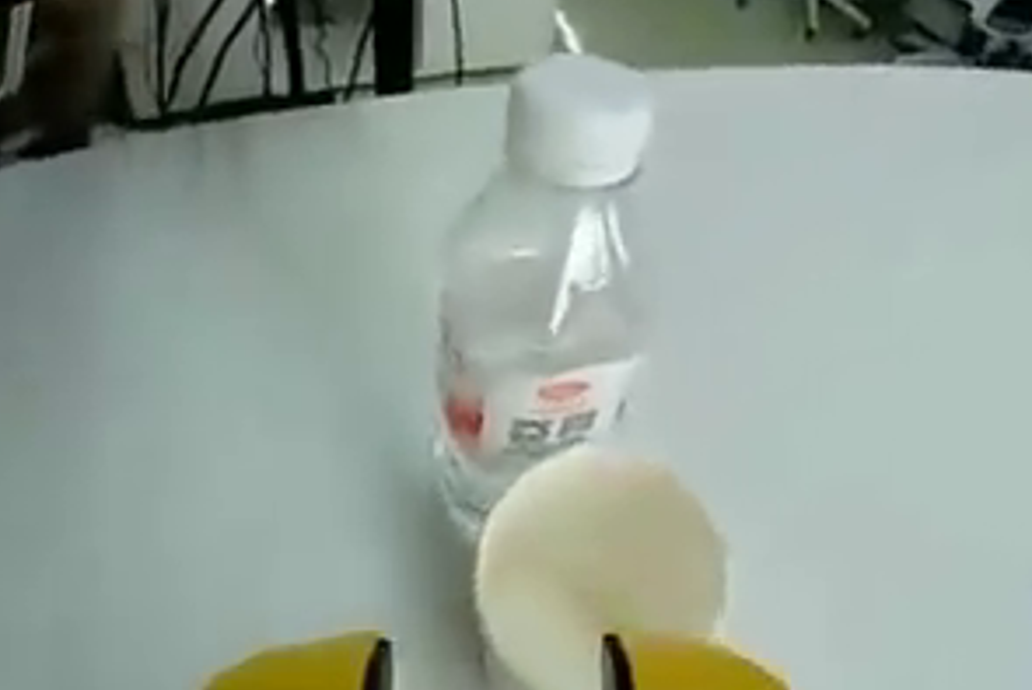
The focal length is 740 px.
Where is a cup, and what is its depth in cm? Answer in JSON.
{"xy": [599, 548], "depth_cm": 19.8}
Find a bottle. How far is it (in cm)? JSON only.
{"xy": [536, 274], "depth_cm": 17.3}
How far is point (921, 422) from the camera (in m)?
0.310
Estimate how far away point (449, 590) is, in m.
0.249
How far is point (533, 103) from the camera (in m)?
0.152
